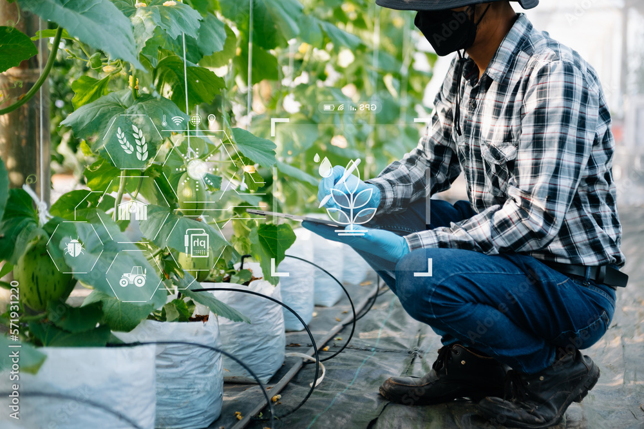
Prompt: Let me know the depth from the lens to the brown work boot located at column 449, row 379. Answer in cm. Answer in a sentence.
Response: In this image, the depth of the brown work boot located at column 449, row 379 is roughly 168 centimetres.

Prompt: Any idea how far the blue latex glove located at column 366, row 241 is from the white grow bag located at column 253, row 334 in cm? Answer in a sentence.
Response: The estimated distance from the white grow bag located at column 253, row 334 to the blue latex glove located at column 366, row 241 is 42 centimetres.

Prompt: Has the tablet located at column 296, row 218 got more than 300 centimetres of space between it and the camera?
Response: no

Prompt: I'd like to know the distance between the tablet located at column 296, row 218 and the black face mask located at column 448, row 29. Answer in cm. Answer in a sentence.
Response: The distance separating the tablet located at column 296, row 218 and the black face mask located at column 448, row 29 is roughly 51 centimetres.

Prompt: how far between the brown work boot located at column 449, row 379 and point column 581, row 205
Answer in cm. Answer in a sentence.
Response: A string stretched from the brown work boot located at column 449, row 379 to point column 581, row 205 would measure 47 centimetres.

